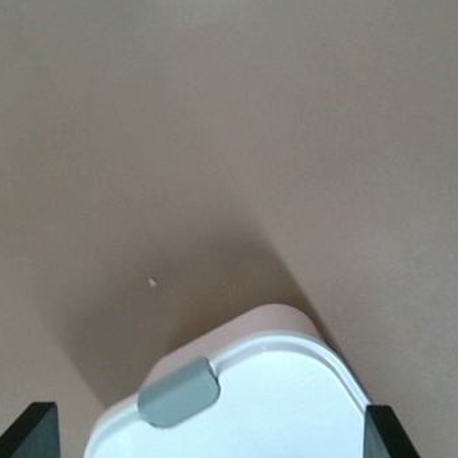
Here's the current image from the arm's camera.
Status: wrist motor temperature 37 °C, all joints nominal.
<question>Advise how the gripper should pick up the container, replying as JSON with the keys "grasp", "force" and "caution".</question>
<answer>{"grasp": "close the jaws on opposite outer sides of the body, below the rim", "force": "gentle to moderate", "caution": "avoid pulling on the clip and keep it level in case it holds something"}</answer>
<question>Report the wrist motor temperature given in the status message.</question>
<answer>The wrist motor temperature is 37 °C.</answer>
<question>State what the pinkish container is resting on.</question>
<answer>The pinkish container is on a plain brown surface.</answer>
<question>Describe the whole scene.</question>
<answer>A container with a white top, a pinkish body and a grey-green clip sits at the bottom of the view, partly cut off by the edge. It rests on a plain brown surface that is bare apart from a tiny pale speck, and it casts a soft shadow. Two dark gripper fingertips show at the lower corners.</answer>
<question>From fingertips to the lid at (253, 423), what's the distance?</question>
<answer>I estimate 10.0 in.</answer>
